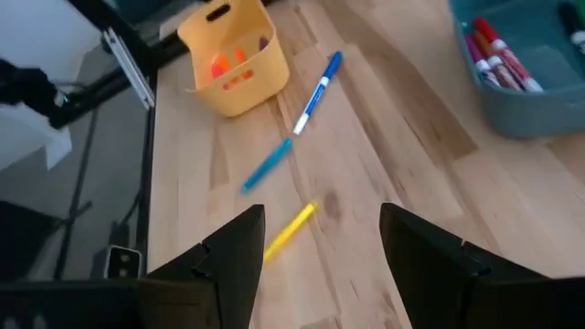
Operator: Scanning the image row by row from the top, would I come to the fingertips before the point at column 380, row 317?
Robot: yes
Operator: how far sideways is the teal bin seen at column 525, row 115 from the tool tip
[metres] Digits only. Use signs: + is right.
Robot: 0.169
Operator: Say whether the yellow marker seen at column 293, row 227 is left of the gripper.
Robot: yes
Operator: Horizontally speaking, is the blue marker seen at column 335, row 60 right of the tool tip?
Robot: yes
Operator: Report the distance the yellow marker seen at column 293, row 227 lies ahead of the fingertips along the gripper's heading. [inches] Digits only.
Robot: 6.8
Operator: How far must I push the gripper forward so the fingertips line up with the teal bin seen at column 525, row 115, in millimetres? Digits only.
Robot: 136
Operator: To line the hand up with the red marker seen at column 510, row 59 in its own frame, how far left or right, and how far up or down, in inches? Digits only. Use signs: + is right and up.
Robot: (8.1, 2.0)
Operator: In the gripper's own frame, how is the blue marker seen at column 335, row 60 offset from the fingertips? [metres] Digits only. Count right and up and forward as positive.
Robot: (0.041, 0.046, 0.335)
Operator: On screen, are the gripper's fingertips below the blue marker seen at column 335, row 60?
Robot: yes
